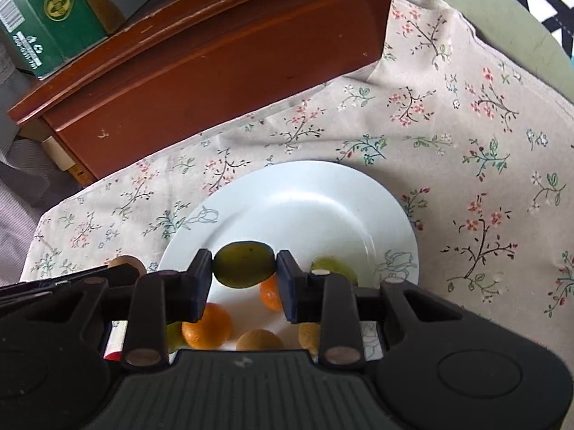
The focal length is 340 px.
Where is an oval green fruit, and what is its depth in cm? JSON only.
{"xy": [244, 265], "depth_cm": 13.6}
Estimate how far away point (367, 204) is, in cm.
24.0
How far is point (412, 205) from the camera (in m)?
0.234
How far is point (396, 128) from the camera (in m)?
0.292
